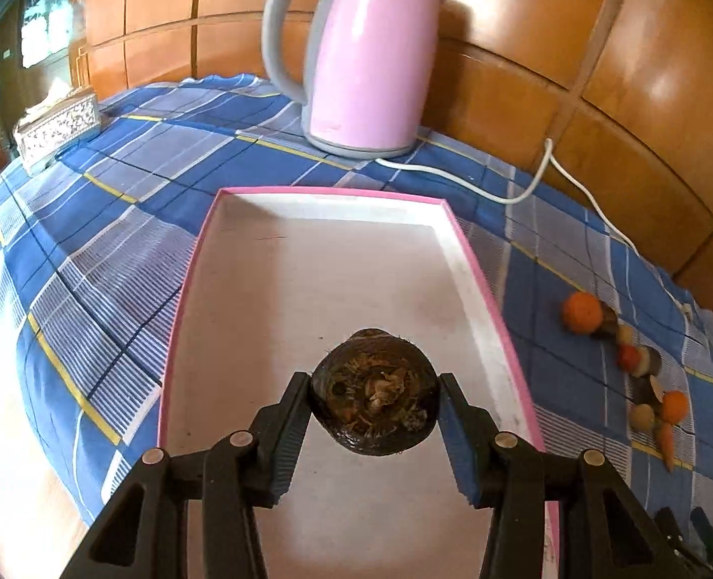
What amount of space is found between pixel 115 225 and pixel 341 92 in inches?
10.06

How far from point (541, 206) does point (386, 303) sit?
0.30 meters

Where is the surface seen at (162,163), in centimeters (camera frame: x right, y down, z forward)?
(-22.9, -14.8, 28.9)

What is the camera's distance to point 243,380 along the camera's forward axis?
15.7 centimetres

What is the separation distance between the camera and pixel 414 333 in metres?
0.19

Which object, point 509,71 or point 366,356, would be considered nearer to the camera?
point 366,356

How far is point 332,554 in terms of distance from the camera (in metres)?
0.11

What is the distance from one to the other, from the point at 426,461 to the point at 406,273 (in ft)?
0.43

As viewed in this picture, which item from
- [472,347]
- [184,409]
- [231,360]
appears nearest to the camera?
[184,409]

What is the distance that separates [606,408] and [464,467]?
0.722 feet

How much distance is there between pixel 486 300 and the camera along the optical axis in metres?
0.19

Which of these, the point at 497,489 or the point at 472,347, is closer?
the point at 497,489

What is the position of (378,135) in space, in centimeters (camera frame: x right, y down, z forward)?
(2.2, -16.7, 30.5)

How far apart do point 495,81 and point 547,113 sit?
9.1 cm

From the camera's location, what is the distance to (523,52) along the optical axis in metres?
0.29

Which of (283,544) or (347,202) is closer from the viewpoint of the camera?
(283,544)

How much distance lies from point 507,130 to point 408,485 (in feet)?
1.56

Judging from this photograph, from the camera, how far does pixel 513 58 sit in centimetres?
30.5

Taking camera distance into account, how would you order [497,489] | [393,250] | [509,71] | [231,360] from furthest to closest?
[509,71] > [393,250] > [231,360] > [497,489]

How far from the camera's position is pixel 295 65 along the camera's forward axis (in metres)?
0.45

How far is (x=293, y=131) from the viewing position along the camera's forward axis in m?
0.35

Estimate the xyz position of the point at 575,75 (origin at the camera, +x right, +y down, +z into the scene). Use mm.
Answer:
(305, -312, 275)

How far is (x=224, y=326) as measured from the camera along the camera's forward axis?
0.575 feet
